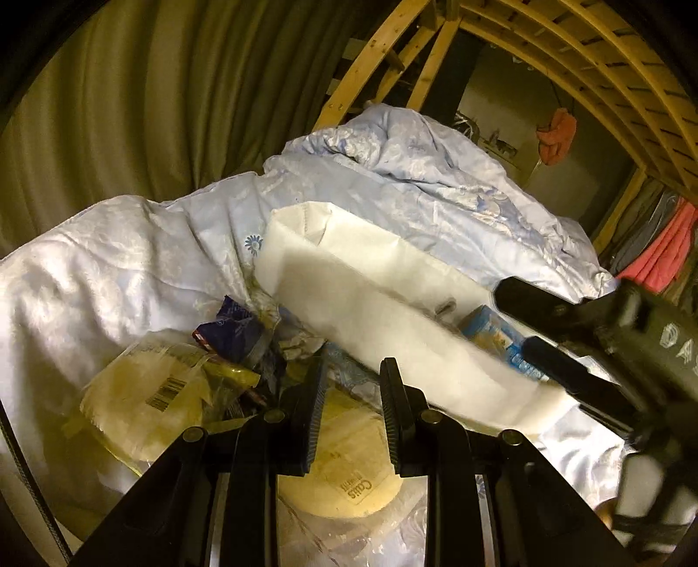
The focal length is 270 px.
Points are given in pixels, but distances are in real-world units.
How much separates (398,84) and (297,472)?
1.322 metres

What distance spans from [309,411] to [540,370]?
14.4cm

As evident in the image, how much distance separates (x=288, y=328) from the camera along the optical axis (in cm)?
26.1

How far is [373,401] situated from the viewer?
0.714ft

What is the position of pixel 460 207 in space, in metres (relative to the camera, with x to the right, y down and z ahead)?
(0.235, -0.202, 0.540)

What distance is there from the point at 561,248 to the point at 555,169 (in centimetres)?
245.3

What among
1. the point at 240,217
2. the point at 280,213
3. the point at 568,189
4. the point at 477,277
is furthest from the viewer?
the point at 568,189

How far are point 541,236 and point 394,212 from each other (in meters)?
0.375

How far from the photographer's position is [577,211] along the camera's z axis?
2.225 m

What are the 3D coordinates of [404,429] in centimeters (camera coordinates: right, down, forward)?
(1.6, 4.1, 7.7)

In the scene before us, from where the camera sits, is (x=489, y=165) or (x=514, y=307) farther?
(x=489, y=165)

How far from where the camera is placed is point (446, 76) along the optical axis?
827 mm

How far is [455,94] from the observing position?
920mm

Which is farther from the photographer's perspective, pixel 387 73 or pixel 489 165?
pixel 387 73

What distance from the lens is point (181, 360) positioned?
125 millimetres

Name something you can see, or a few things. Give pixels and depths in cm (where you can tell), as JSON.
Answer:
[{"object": "dark blue wrapper", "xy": [230, 331], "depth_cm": 17.0}, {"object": "flatbread pack", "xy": [349, 475], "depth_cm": 11.2}, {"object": "olive curtain", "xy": [130, 109]}, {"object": "barcode", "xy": [167, 394], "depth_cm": 10.2}]

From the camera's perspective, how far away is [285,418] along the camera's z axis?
0.252 feet

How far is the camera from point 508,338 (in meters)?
0.221
